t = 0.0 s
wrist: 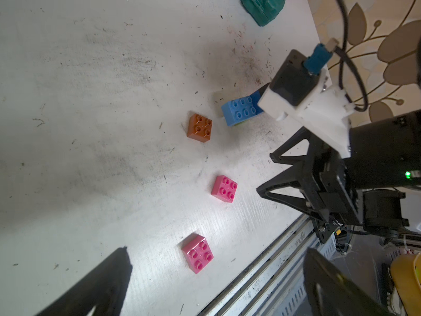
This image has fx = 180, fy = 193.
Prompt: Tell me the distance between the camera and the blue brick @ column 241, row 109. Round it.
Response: Approx. 26 cm

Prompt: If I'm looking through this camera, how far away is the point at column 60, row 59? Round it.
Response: Approx. 21 cm

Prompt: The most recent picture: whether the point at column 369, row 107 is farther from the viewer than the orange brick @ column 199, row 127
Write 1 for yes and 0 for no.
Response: 1

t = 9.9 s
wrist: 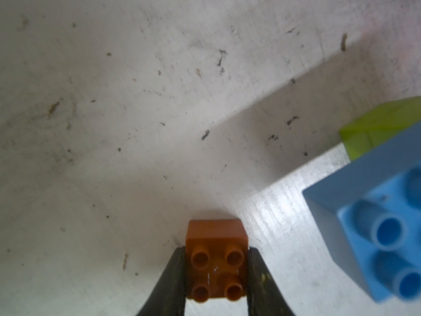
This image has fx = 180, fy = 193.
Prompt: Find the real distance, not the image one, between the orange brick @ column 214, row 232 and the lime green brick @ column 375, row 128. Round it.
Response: Approx. 9 cm

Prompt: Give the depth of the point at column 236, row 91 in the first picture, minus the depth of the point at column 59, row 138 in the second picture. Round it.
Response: 24 cm

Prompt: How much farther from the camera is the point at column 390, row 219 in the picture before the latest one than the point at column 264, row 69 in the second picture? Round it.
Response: 24 cm

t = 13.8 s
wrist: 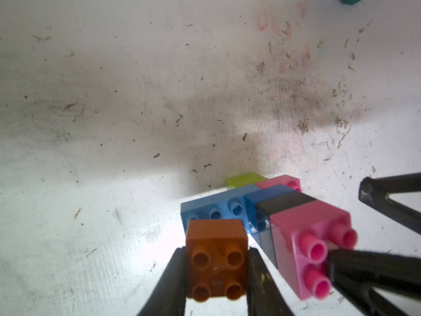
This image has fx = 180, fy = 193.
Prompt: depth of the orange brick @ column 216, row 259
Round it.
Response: Approx. 9 cm

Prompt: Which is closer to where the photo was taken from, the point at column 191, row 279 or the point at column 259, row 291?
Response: The point at column 259, row 291

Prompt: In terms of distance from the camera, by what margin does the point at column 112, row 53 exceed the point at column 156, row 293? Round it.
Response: Approx. 9 cm

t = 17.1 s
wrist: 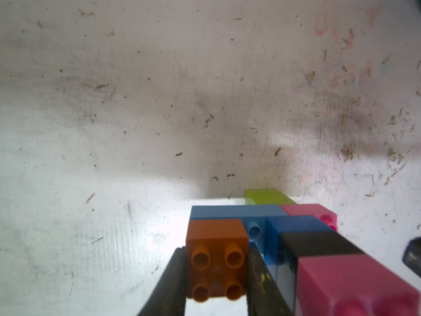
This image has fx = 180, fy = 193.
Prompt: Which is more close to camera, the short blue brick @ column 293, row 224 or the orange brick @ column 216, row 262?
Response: The orange brick

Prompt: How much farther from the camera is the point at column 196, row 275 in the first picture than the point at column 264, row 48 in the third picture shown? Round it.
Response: 7 cm

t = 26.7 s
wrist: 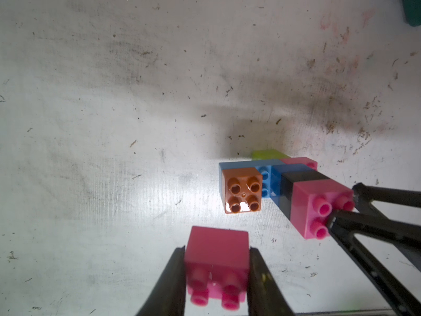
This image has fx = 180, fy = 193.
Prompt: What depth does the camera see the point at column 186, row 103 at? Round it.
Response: Approx. 20 cm

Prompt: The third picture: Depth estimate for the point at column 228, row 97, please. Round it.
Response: Approx. 18 cm

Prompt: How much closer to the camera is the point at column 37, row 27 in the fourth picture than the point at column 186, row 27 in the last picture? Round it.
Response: 4 cm

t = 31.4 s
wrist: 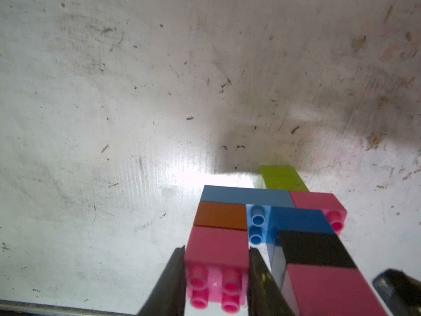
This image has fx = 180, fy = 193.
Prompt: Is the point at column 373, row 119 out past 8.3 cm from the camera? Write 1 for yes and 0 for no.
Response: 1

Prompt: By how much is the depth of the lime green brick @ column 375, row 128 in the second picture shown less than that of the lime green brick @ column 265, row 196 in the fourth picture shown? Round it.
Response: 8 cm

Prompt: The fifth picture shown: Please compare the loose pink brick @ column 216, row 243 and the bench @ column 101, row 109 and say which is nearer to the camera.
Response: The loose pink brick

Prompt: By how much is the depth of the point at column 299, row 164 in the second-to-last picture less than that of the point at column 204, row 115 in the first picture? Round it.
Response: 14 cm

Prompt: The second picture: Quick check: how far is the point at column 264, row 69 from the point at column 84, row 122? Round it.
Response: Approx. 10 cm

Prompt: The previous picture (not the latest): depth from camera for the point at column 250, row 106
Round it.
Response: Approx. 21 cm

